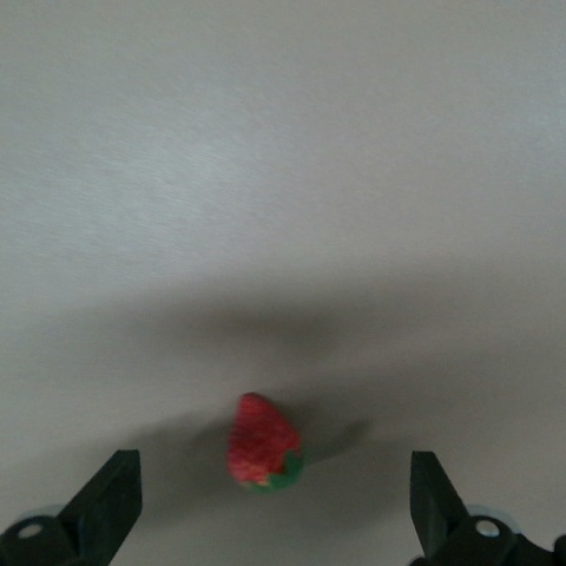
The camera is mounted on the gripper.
Prompt: Edge to edge, how wide is the strawberry @ [267, 460]?
A: 1.9 in
B: 1.1 in
Response: B

